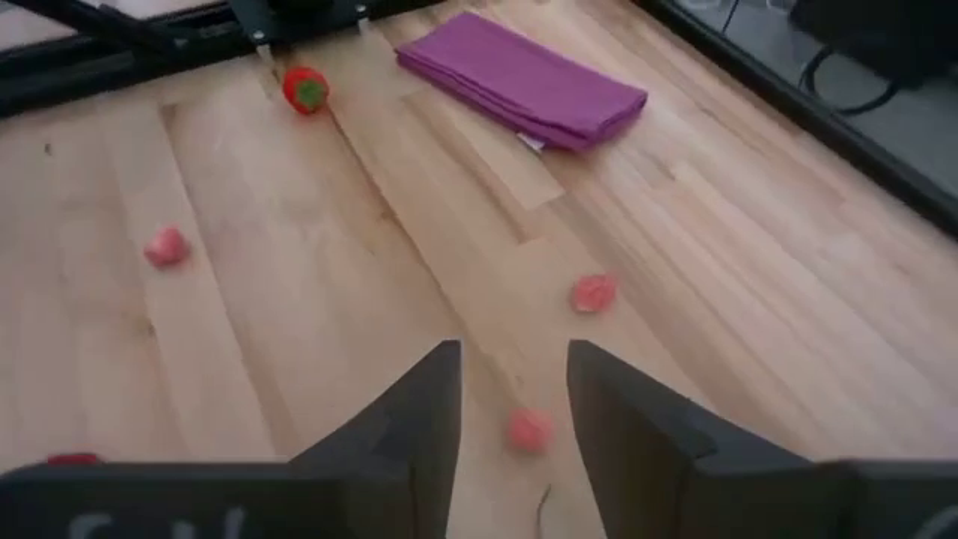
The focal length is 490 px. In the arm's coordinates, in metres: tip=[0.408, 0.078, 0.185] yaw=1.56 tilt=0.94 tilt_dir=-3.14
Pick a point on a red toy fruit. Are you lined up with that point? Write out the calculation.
Red toy fruit: pixel (304, 81)
Going straight down, the gripper lands at: (497, 495)
Error right in the image ≈ -0.165 m
Error up in the image ≈ 0.324 m
Image right, in the arm's axes = (cos(yaw), sin(yaw)) = (cos(1.56), sin(1.56)) = (0.011, 1.000)
Image up, in the arm's axes = (-sin(yaw), cos(yaw)) = (-1.000, 0.011)
Move = error right × image right + error up × image up = -0.165 × (0.011, 1.000) + 0.324 × (-1.000, 0.011) = (-0.326, -0.161) m
New position = tip + move = (0.408, 0.078) + (-0.326, -0.161) = (0.082, -0.083) m
Distance to move = √((-0.326)² + (-0.161)²) = 0.364 m
Lined up (within 0.02 m)? 0.364 ≥ 0.02, so no
